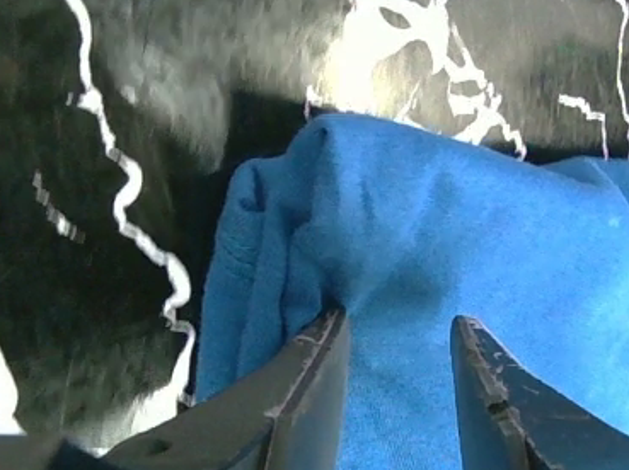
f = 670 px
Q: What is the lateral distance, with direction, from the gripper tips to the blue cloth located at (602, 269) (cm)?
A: 5.4 cm right.
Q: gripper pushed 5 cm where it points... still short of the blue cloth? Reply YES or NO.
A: NO.
